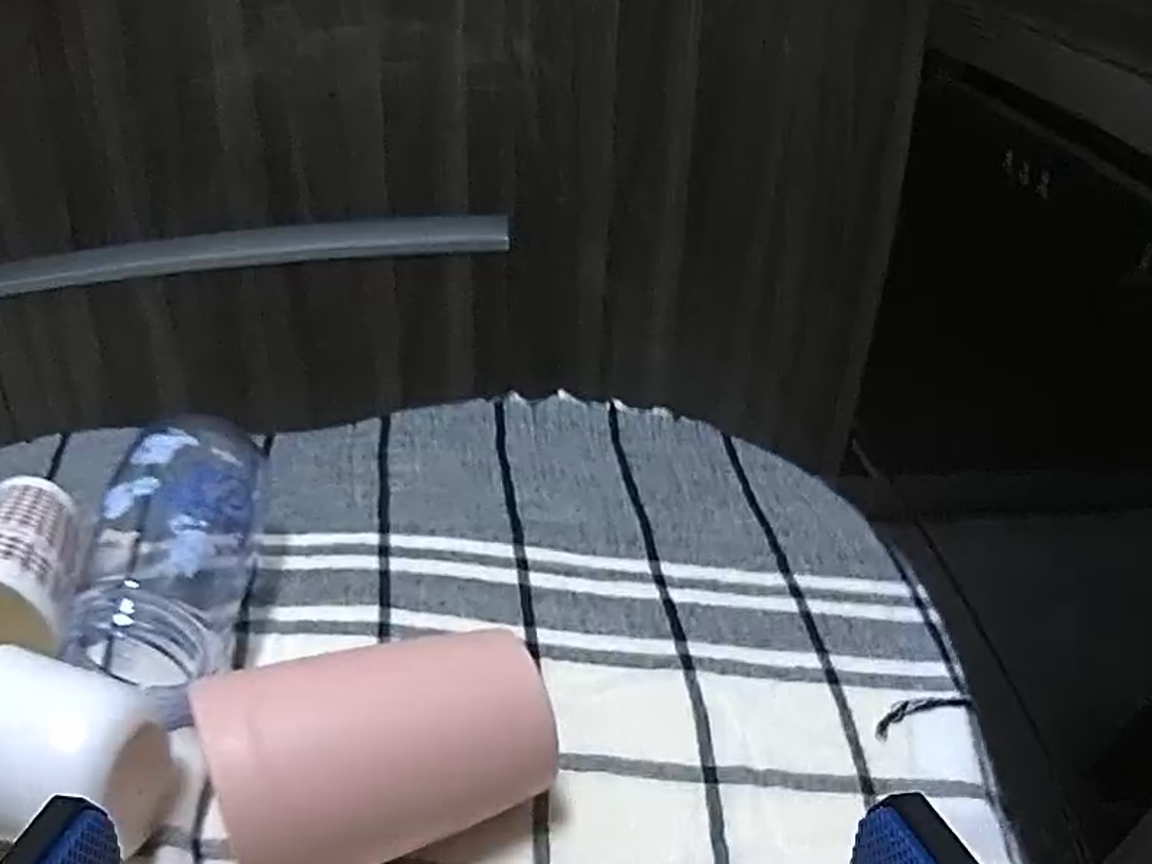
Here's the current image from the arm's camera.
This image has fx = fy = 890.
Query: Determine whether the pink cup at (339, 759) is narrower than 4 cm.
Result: No.
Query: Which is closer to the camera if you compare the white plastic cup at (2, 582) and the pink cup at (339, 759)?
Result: The pink cup.
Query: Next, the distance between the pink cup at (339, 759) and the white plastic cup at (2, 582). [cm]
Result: 15.5 cm.
